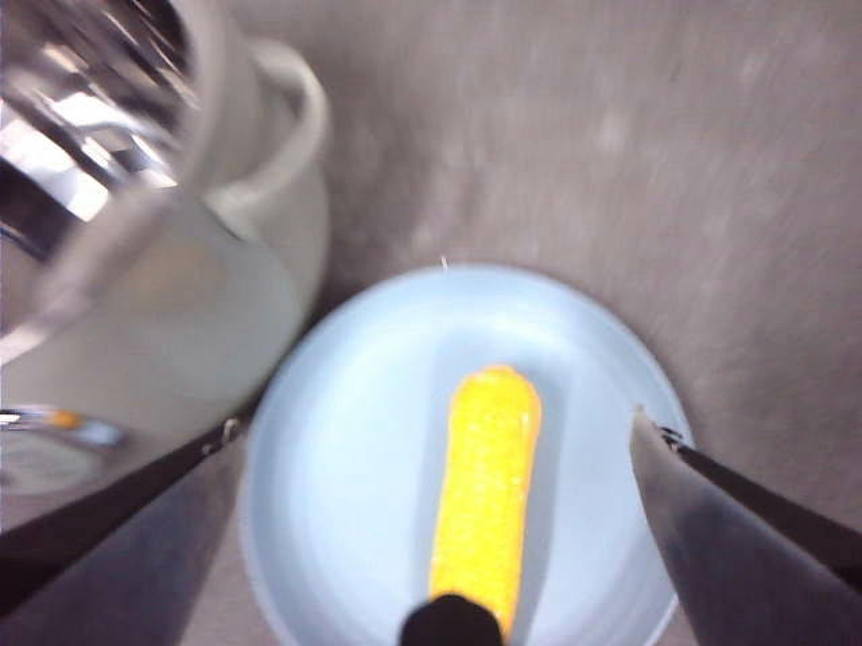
The arm's lateral step to align the jaws with the plate near (x=348, y=429) is 1.8 in left.
In the pointing direction, the distance still to close between the jaws and the plate near (x=348, y=429) is 5.7 in.
The corn near (x=494, y=413) lies to the gripper's right.
The remaining forward travel before the fingers are even with the corn near (x=494, y=413) is 4.2 in.
